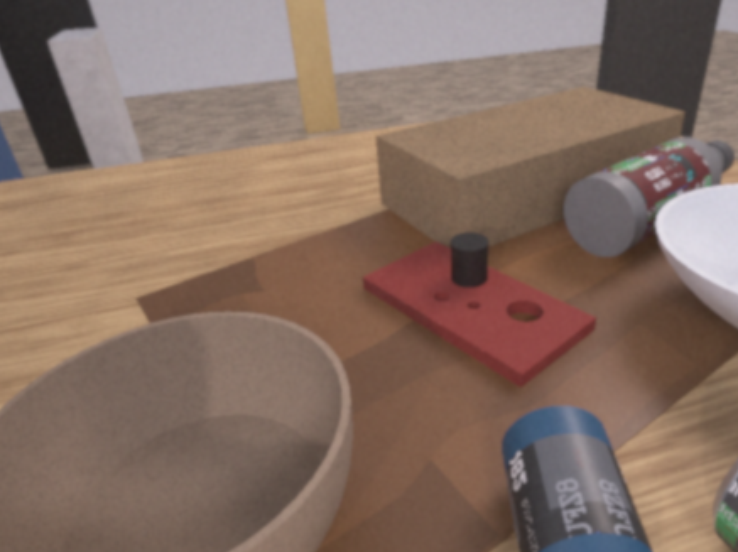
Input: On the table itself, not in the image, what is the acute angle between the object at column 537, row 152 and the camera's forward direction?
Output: 65°.
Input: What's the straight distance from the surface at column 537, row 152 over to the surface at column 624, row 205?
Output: 79 millimetres.
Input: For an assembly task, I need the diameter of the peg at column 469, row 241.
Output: 25 millimetres.
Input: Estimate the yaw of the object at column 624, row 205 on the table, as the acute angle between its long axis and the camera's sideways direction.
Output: 35°.
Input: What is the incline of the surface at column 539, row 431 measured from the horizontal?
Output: 26°.
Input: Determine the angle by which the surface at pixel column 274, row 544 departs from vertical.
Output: 1°.
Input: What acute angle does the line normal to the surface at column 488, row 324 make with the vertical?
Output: 0°.
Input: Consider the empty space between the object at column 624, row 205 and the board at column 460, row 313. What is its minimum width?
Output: 77 millimetres.
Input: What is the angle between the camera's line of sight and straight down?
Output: 58°.
